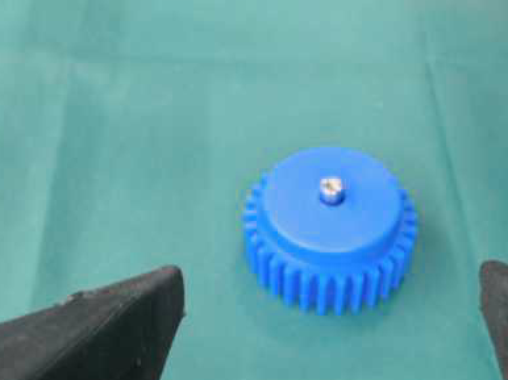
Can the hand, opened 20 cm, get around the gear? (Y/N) Y
